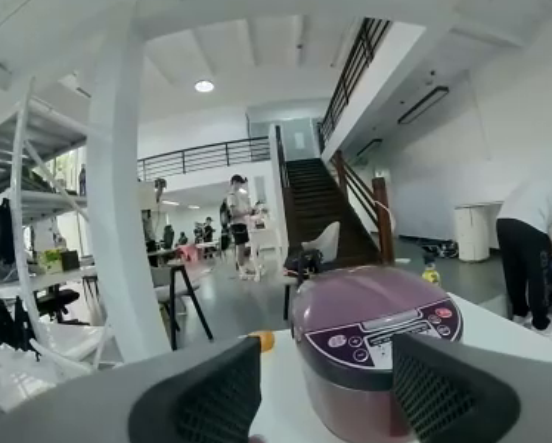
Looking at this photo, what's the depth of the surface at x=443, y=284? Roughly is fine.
174 centimetres
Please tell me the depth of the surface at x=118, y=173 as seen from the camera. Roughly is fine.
118 centimetres
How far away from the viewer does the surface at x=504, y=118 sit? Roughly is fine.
159 centimetres
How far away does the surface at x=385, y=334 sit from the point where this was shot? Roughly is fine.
22 centimetres
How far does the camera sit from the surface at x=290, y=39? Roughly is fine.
509 centimetres
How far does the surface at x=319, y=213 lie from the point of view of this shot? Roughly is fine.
451 centimetres
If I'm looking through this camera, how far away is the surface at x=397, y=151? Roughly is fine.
420 centimetres
